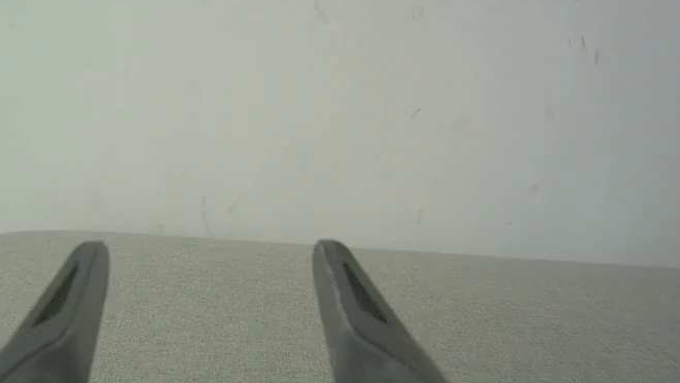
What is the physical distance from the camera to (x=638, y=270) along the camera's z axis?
1.736ft

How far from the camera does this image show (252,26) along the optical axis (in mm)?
546

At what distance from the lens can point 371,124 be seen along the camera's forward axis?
0.610 m

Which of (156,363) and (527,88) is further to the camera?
(527,88)

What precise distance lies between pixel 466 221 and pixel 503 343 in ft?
0.989

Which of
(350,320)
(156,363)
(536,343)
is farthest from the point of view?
(536,343)

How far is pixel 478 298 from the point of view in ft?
1.478

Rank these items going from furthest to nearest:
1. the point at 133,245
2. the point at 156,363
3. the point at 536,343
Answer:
the point at 133,245 > the point at 536,343 > the point at 156,363

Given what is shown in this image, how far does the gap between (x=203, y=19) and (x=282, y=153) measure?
0.595 ft

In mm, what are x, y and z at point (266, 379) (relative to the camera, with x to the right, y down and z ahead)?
(-45, 117, 318)

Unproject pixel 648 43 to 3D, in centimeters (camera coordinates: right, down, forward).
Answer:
(32.1, -15.7, 60.6)

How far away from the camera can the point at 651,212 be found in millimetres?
701

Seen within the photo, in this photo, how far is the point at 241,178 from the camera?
62.4 centimetres

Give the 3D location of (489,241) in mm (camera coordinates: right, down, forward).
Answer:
(182, 63, 695)

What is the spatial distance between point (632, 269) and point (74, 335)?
0.554m

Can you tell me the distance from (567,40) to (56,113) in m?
0.580

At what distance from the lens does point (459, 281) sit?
479mm

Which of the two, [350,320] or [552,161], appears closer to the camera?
[350,320]

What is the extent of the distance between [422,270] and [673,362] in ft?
0.608

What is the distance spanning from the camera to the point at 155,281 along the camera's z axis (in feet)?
1.371

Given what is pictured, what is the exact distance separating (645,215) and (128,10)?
66.0cm

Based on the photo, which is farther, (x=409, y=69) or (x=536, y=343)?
(x=409, y=69)

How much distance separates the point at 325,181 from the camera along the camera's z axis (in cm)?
63.6
